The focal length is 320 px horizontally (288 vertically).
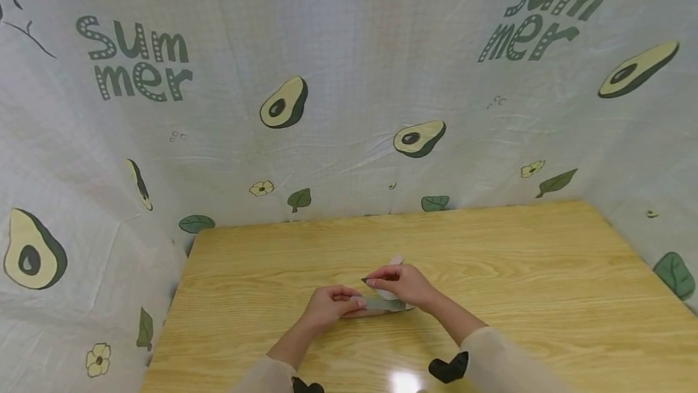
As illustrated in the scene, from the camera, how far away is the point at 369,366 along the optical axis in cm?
55.8

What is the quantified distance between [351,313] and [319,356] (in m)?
0.11

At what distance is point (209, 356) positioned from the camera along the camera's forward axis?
566 millimetres

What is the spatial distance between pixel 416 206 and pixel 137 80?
0.65m

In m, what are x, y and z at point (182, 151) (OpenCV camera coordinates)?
(-0.330, -0.099, 0.613)

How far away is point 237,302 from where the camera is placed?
65.8 centimetres

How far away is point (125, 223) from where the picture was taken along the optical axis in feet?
1.78

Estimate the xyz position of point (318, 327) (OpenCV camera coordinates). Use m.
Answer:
(-0.050, 0.236, 0.505)

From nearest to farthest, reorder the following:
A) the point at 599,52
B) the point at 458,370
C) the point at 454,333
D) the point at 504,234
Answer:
1. the point at 458,370
2. the point at 454,333
3. the point at 599,52
4. the point at 504,234

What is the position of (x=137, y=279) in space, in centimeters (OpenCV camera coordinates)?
(-39.5, 17.1, 55.3)

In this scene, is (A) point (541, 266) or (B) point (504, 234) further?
(B) point (504, 234)

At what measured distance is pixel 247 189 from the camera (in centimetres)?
71.4

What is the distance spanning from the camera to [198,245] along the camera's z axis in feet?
2.60

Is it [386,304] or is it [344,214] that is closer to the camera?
[386,304]

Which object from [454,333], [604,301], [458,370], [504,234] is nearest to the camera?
[458,370]

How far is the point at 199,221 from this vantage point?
79.0cm

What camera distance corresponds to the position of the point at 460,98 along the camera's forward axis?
571 mm

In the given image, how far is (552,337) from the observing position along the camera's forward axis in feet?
1.92

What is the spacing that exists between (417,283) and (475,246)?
286mm

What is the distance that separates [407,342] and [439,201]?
0.38 m

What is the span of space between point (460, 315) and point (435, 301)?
4.0cm

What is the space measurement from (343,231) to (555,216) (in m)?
0.52

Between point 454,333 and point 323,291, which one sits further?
point 323,291
